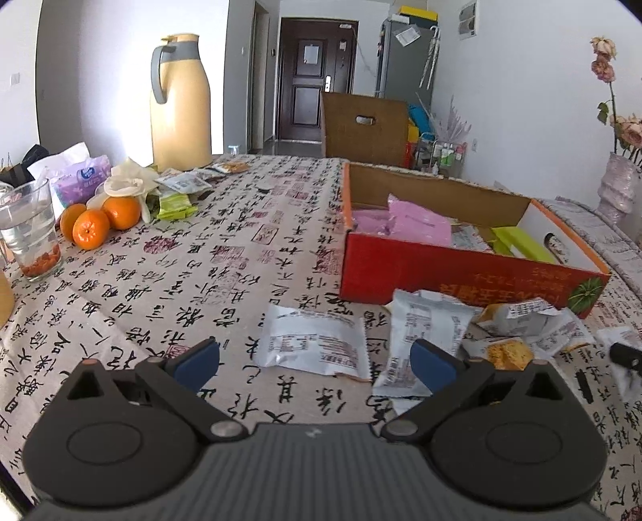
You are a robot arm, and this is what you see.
1. What's the distance from my viewpoint to the calligraphy-print cloth @ (264, 239) (cm)? Number only.
35.1
2. Quick question, how long is the white snack packet @ (297, 339) (cm)? Number only.
8.0
3. Which of these is closer to the viewer: the grey handle @ (157, 87) or the red cardboard box @ (377, 265)?
red cardboard box
